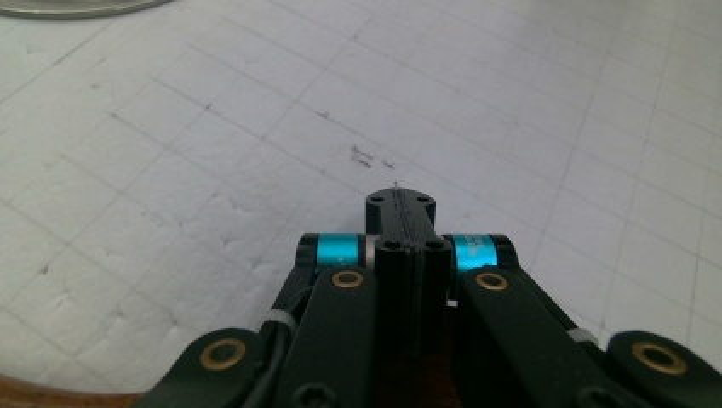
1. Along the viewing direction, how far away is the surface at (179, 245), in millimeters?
106mm
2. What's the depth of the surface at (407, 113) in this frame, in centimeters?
14cm
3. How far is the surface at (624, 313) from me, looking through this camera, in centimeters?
11cm
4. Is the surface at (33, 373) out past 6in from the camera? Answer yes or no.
No
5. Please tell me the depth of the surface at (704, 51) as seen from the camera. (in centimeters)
17cm
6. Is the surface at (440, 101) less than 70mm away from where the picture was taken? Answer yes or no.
No
